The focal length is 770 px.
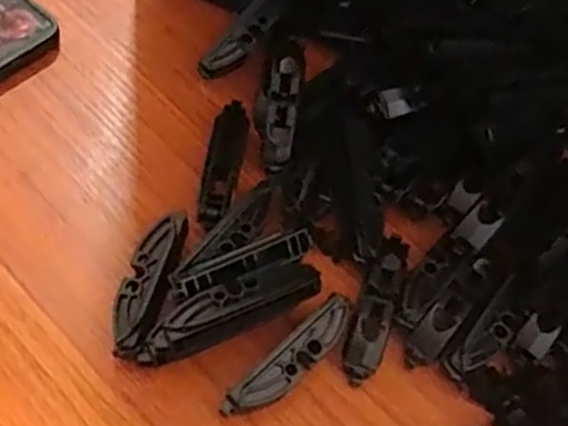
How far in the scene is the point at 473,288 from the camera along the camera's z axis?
0.385 metres

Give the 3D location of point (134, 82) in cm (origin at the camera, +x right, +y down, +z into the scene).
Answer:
(-8.9, -7.8, 45.5)

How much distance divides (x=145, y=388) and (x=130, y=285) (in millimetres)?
49

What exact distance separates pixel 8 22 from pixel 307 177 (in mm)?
208

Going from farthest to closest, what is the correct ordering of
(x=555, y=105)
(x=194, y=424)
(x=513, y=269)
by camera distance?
(x=555, y=105)
(x=513, y=269)
(x=194, y=424)

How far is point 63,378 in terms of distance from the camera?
355mm

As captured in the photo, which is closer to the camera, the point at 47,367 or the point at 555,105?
the point at 47,367

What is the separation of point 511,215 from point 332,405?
134 millimetres

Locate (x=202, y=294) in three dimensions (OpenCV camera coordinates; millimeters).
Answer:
(-37, 37, 349)

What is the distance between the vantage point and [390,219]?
0.410 m

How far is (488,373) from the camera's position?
14.60 inches

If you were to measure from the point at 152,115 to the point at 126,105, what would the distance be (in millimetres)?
16

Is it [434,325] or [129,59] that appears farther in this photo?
[129,59]

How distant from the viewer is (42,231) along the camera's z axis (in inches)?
15.74

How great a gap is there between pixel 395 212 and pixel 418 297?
56mm

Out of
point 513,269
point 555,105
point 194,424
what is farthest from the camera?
point 555,105

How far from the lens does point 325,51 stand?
462mm

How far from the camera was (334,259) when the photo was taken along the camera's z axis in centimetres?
40.2

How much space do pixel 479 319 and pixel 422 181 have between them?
7.9 cm

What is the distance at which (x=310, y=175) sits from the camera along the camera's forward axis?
0.413m

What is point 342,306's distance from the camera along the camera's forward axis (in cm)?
38.0

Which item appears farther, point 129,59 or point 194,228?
point 129,59

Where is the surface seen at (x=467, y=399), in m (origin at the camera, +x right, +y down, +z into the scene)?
(0.087, 0.088, 0.365)
